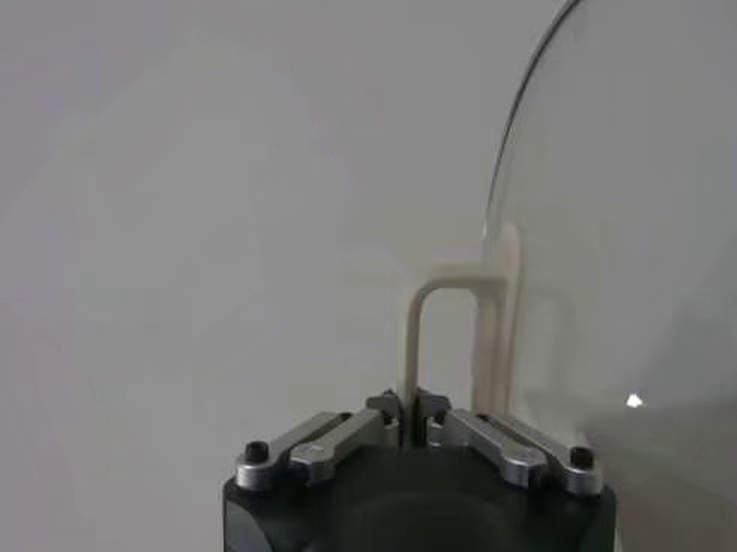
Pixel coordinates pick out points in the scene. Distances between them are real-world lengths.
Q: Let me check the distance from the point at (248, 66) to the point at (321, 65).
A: ~73 millimetres.
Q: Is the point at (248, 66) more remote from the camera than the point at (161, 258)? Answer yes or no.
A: No.
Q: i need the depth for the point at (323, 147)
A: ~516 millimetres.
